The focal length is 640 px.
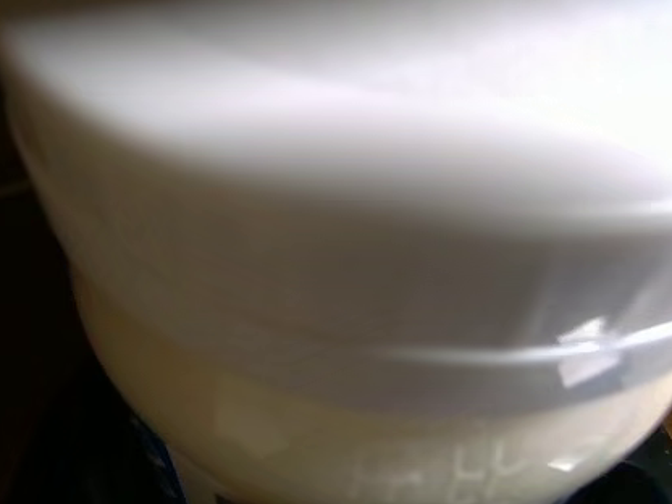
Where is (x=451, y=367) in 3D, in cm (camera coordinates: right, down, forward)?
(0.9, 1.0, 5.3)

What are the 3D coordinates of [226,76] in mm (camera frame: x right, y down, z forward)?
(-8, -14, 49)

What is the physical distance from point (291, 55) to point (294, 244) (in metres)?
0.015

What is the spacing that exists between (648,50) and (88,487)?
0.227 feet

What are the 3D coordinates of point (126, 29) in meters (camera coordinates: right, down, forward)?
(-0.017, -0.018, 0.051)

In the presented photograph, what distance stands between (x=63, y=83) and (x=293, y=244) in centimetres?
2.2

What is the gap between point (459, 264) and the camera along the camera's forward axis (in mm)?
45

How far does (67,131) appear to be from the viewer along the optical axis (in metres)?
0.049

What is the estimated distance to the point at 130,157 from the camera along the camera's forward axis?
0.047 metres

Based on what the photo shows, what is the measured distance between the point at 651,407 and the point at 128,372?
0.053 meters

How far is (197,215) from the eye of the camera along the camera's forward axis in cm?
4.7

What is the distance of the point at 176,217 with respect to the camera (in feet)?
0.158

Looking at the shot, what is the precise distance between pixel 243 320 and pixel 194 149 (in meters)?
0.015

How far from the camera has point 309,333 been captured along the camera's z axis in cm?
5.2

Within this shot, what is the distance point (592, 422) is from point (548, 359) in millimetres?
12

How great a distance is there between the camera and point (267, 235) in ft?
0.151

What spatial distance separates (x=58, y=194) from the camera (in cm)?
5.5

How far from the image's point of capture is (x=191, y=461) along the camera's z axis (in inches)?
2.40
